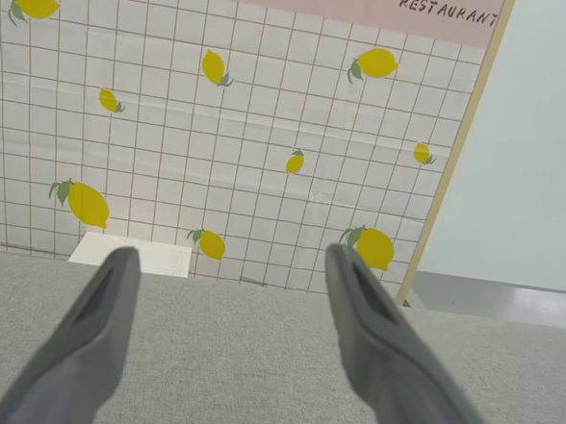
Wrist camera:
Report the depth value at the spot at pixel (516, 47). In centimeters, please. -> 102.4 centimeters
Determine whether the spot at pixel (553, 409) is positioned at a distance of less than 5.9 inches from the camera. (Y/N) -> N
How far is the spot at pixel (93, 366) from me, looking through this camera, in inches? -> 3.0 inches
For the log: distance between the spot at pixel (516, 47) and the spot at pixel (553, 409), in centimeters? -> 84.6 centimeters
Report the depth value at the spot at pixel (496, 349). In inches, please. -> 17.1 inches
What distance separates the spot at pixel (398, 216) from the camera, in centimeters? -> 94.1 centimeters
